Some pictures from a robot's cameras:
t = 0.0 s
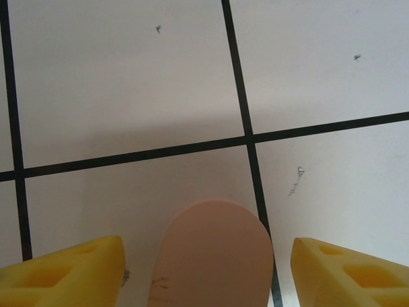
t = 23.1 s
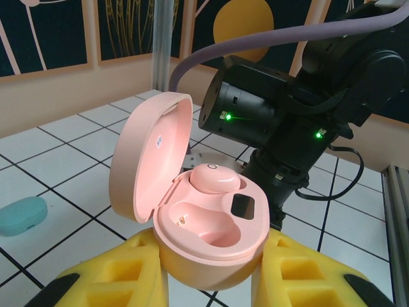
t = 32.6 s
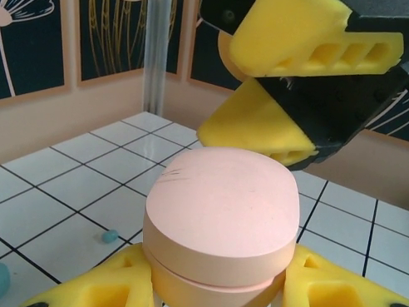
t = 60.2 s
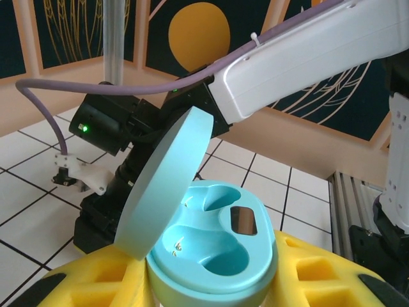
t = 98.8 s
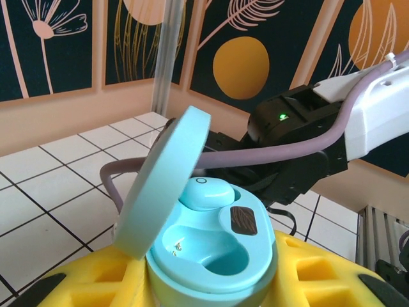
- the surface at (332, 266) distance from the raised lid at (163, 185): 5.1 centimetres
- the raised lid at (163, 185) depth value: 6.4 centimetres
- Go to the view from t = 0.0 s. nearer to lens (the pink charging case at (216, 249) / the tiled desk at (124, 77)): The pink charging case
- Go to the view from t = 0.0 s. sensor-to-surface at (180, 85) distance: 11.9 centimetres
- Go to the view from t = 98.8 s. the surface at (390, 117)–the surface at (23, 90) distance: 61.9 centimetres
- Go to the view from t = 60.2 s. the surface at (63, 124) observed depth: 61.4 centimetres
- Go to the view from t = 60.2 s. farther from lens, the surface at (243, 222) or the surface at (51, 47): The surface at (51, 47)
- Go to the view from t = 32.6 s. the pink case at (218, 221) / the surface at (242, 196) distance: 1.0 centimetres
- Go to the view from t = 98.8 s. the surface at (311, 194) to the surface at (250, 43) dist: 44.9 centimetres
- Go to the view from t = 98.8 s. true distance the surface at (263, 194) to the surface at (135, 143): 53.4 centimetres
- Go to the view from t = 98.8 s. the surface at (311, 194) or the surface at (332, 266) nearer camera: The surface at (332, 266)
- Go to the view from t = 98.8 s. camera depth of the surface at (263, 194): 21.1 centimetres
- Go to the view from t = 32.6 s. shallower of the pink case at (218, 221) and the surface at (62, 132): The pink case at (218, 221)
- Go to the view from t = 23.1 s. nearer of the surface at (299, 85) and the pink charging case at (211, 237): The pink charging case at (211, 237)
